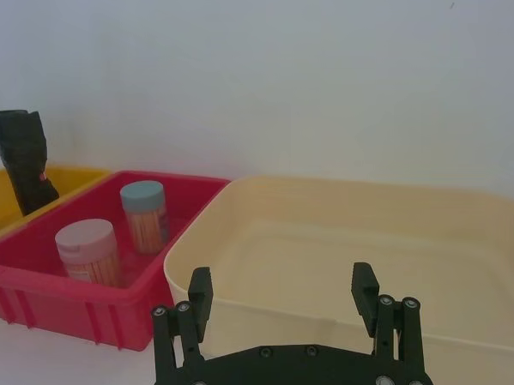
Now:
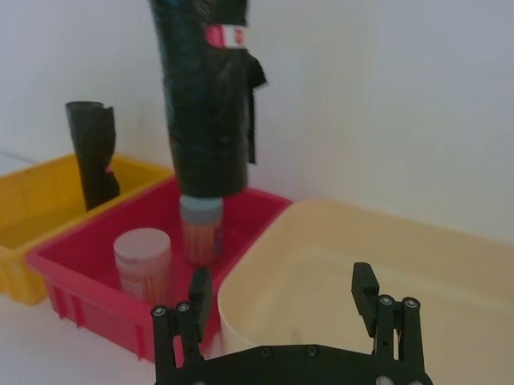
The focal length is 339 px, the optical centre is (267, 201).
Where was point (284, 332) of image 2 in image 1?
[237, 296]
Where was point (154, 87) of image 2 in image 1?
[79, 90]
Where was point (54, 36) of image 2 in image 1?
out of view
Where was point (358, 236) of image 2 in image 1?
[297, 203]
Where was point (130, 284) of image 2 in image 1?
[77, 273]
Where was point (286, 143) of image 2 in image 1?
[218, 127]
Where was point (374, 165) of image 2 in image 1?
[301, 136]
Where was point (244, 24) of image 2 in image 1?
moved
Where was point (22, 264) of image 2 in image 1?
out of view
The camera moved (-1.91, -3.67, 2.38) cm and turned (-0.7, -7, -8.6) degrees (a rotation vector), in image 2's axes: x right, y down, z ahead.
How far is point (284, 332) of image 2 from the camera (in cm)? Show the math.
In image 1: (237, 296)
Lens distortion: small
With the camera's turn undone = (237, 296) rotated by (0.7, 7, 8.6) degrees = (265, 289)
Shift in y = 289 - 332 = -43 px
Pixels from centre = 289 - 201 = 88 px
Depth = (focal length · move down - pixels from centre · move ahead) / shift = (339 · (-3.67) - 88 · 2.38) / (-43) = (-1244.13 - 209.44) / (-43) = -1453.57 / (-43) = 33.8 cm
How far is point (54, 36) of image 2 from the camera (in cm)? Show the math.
In image 1: out of view, so can't triangulate
Depth by eye ≈ 51.6 cm
